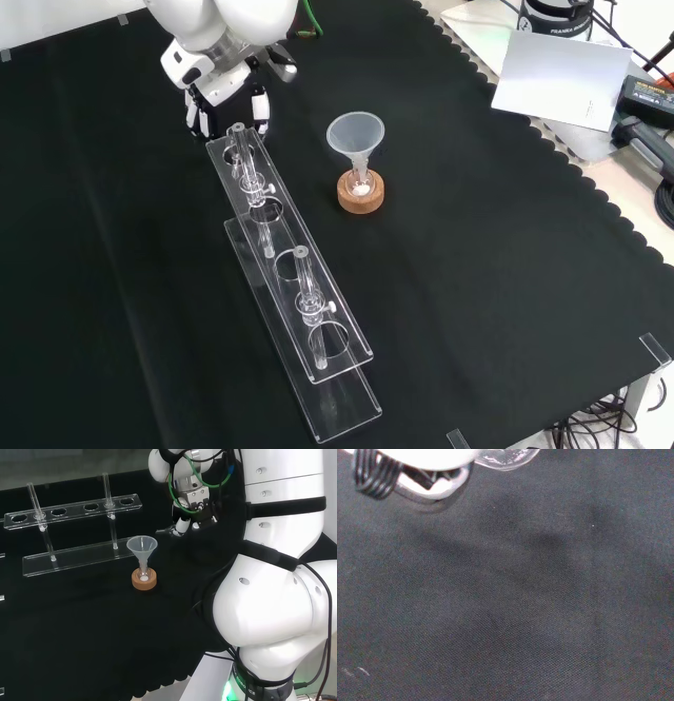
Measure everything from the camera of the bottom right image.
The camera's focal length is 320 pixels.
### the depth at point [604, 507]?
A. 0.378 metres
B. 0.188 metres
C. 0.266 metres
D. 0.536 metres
B

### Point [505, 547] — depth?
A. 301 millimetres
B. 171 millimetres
B

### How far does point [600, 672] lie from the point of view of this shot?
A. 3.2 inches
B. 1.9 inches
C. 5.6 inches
C

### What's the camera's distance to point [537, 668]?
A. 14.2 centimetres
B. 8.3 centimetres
A

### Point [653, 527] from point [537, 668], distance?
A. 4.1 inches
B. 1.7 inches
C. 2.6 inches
A

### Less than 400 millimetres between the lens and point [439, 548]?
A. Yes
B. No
A

